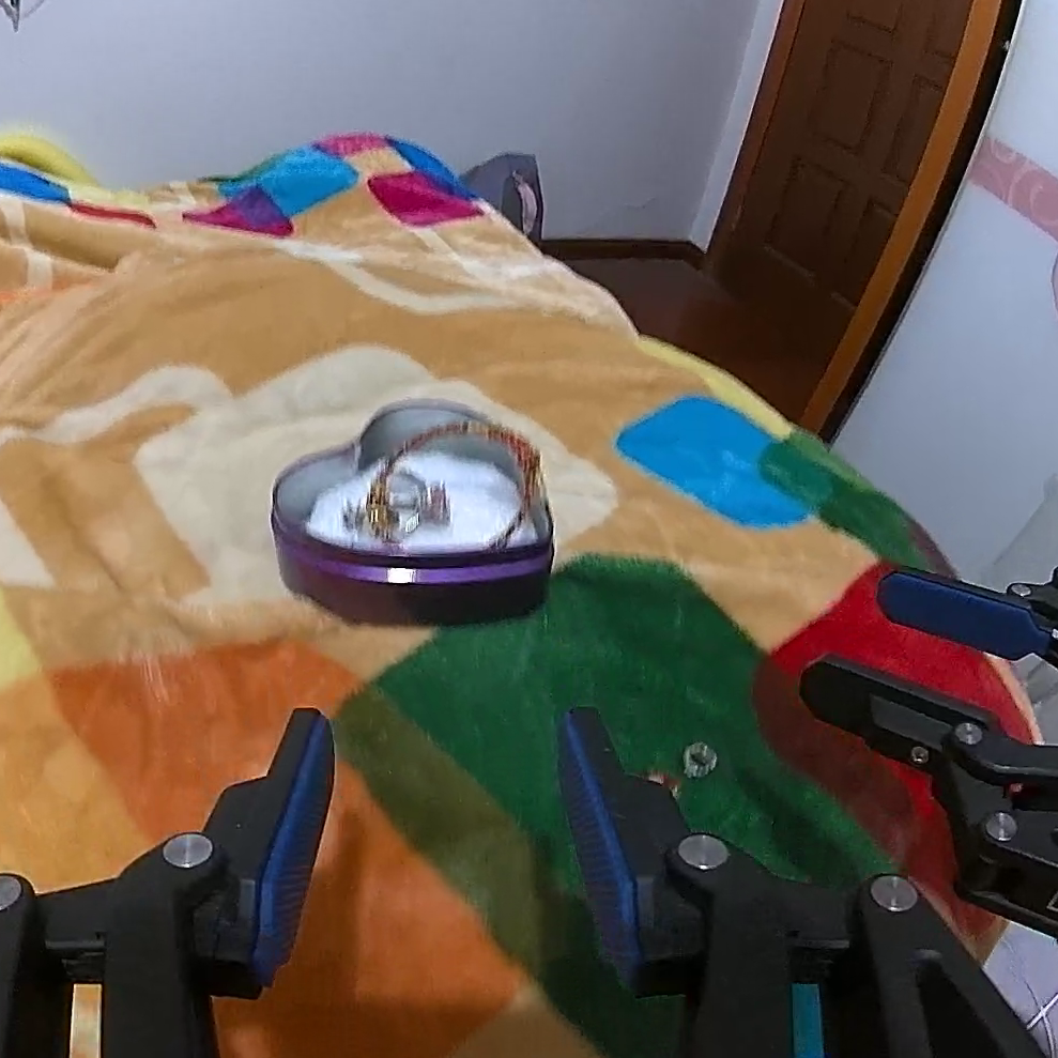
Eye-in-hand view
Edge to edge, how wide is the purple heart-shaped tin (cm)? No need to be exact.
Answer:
~10 centimeters.
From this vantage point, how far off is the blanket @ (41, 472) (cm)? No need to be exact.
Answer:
~24 centimeters.
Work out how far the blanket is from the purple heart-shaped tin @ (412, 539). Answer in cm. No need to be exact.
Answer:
~17 centimeters.
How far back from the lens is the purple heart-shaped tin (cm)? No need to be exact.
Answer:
~23 centimeters.
